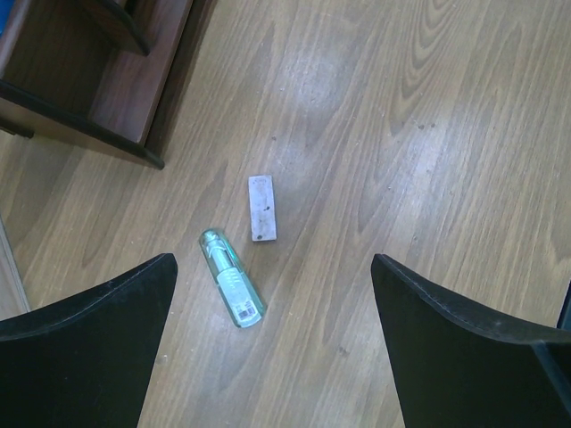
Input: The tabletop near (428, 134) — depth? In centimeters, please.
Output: Roughly 30.8 centimeters from the viewpoint.
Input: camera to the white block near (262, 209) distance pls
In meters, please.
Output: It's 0.291 meters away.
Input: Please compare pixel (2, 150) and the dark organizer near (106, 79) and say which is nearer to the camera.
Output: That would be the dark organizer near (106, 79).
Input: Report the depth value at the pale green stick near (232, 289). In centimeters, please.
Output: Close to 28.4 centimeters.
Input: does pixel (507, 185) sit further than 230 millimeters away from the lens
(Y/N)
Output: Y.
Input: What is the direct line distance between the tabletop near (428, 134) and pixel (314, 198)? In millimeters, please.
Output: The distance is about 117 millimeters.
